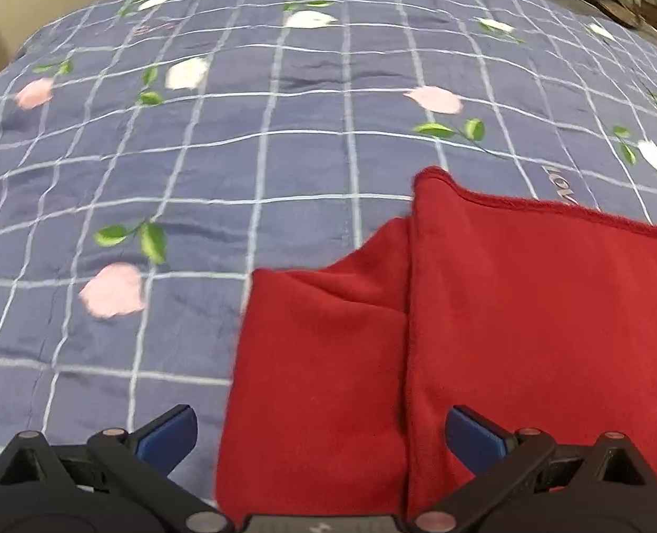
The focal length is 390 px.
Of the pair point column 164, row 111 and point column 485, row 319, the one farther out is point column 164, row 111.
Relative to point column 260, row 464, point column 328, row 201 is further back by 11.5 centimeters.
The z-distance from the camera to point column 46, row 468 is 6.1 centimeters.
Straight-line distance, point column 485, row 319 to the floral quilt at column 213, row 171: 21.7 centimeters.
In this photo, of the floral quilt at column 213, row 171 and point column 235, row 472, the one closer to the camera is point column 235, row 472.
